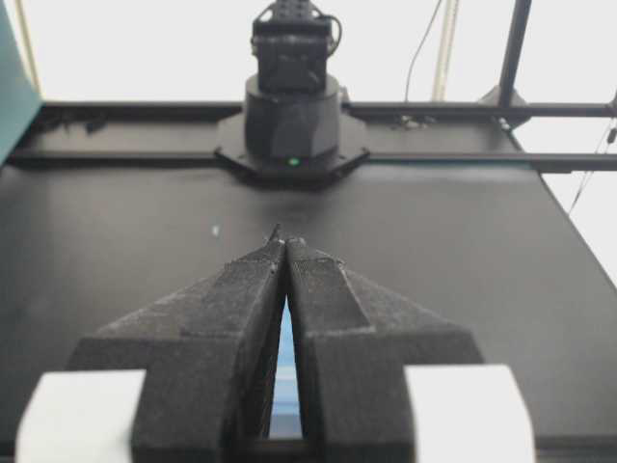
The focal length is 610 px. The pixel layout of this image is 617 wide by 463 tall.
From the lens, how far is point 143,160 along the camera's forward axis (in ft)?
2.773

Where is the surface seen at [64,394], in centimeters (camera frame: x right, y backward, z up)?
(-3.4, -8.8, -2.4)

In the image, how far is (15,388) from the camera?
3.42 inches

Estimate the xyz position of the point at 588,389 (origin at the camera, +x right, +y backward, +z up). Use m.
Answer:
(0.043, -0.091, -0.024)

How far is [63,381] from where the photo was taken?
0.089m

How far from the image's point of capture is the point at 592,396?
0.298 ft

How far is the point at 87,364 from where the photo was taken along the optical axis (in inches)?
3.69

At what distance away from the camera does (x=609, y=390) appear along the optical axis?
0.091 metres

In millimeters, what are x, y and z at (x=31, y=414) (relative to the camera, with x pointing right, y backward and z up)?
(-38, -88, -27)

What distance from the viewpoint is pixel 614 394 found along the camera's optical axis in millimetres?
91

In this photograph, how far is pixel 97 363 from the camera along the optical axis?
0.095m

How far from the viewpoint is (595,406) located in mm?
91

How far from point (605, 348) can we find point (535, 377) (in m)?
0.012
